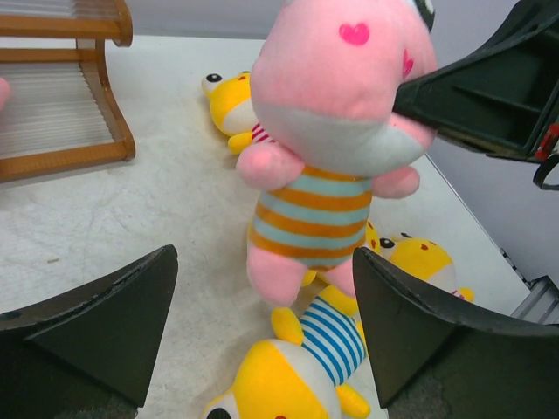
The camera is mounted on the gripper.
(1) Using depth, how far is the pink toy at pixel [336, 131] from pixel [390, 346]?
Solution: 0.114 metres.
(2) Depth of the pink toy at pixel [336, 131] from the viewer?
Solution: 0.178 metres.
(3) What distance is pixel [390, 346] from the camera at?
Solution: 0.099 metres.
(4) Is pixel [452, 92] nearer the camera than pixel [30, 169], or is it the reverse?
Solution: Pixel [452, 92].
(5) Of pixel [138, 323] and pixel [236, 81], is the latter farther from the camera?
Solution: Yes.
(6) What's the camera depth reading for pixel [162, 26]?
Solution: 0.616 metres.
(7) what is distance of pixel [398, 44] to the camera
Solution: 0.174 metres.
